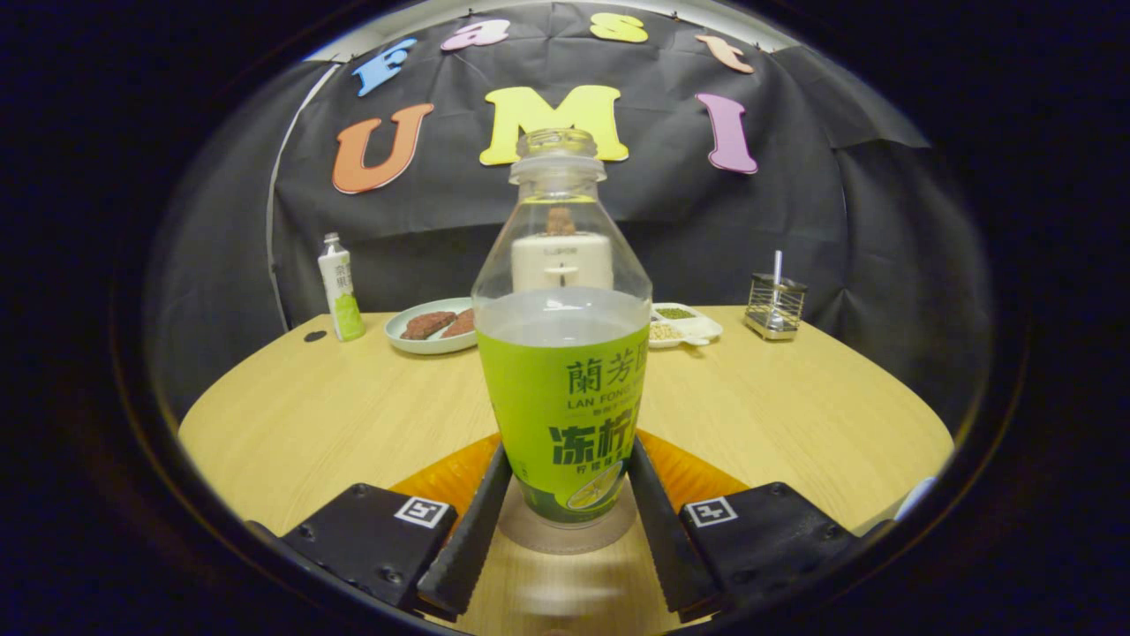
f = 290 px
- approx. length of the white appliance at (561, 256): 29 millimetres
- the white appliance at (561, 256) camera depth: 78 millimetres
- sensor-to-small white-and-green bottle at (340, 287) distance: 349 millimetres
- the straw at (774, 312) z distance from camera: 365 millimetres
